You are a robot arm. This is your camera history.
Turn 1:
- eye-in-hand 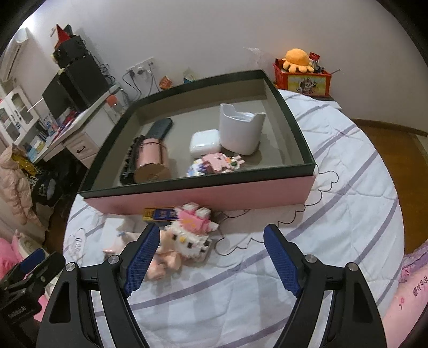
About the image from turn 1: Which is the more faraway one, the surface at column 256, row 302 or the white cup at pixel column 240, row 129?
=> white cup at pixel column 240, row 129
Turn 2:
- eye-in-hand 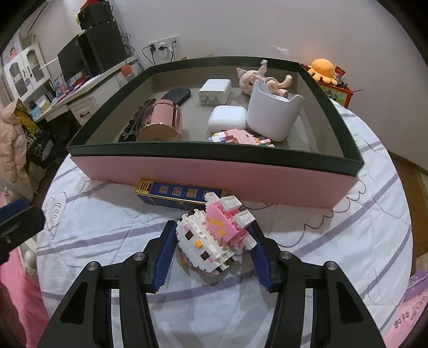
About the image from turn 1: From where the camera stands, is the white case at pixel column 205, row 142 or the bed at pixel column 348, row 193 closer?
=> bed
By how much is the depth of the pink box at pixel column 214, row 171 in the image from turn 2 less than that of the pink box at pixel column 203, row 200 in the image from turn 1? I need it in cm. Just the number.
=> 4.2
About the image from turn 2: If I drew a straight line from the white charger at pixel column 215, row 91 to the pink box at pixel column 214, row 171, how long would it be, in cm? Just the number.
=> 15.1
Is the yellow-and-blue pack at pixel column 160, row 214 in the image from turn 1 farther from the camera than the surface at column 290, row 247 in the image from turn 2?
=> yes
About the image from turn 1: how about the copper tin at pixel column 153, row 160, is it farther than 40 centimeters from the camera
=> no
